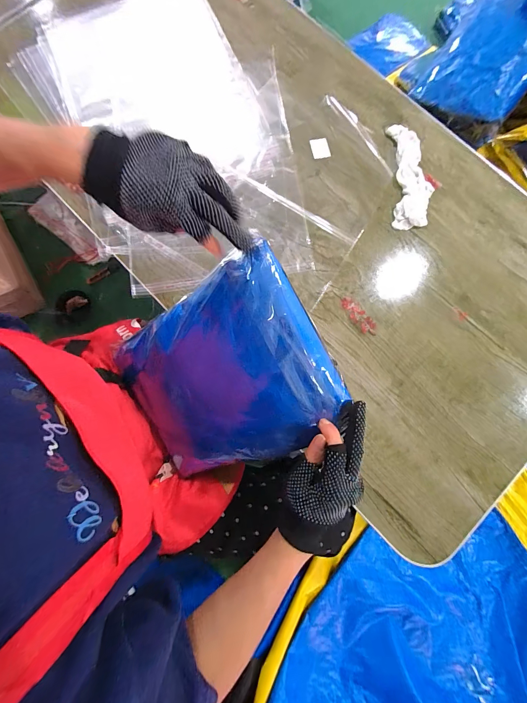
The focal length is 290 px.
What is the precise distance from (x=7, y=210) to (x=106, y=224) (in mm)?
780

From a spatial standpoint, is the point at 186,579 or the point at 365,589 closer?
the point at 186,579

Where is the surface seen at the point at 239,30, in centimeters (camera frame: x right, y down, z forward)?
(-4.9, -65.0, 59.0)

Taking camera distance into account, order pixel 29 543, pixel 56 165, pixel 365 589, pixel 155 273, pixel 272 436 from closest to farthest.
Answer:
1. pixel 29 543
2. pixel 56 165
3. pixel 272 436
4. pixel 155 273
5. pixel 365 589

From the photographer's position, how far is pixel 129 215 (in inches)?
10.89

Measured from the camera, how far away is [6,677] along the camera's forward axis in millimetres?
156

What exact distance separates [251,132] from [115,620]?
0.68m

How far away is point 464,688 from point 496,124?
4.400ft

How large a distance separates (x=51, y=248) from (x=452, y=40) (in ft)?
4.27

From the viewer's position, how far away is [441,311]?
475mm

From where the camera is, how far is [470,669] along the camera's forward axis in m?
0.70

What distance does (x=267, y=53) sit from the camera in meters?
0.55

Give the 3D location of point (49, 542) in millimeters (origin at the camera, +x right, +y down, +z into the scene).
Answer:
(-144, 129, 197)

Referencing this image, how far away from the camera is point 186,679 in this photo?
262mm

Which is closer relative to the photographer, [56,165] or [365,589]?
[56,165]

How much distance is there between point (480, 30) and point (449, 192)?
0.57 m

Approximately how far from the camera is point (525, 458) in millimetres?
444

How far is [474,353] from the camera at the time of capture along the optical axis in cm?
46.8

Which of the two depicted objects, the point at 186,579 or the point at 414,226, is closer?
the point at 186,579

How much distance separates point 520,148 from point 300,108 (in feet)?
1.84

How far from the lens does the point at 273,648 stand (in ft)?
1.82

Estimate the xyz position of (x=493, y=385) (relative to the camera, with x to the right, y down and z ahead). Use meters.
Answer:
(0.361, 0.053, 0.459)

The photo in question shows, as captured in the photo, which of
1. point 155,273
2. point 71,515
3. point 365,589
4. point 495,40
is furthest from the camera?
point 495,40
